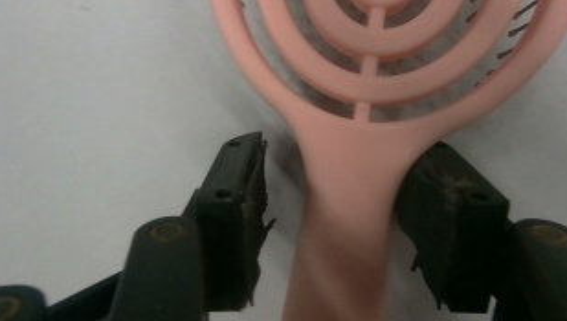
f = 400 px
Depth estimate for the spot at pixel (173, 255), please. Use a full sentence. The depth of the spot at pixel (173, 255) is 62 millimeters.
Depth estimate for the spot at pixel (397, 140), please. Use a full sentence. The depth of the spot at pixel (397, 140) is 77 millimeters.
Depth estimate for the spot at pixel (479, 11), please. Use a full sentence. The depth of the spot at pixel (479, 11) is 69 millimeters.
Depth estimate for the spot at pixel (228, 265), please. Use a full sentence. The depth of the spot at pixel (228, 265) is 72 millimeters.
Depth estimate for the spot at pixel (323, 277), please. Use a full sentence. The depth of the spot at pixel (323, 277) is 80 millimeters.
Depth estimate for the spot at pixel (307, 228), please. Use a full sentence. The depth of the spot at pixel (307, 228) is 82 millimeters.
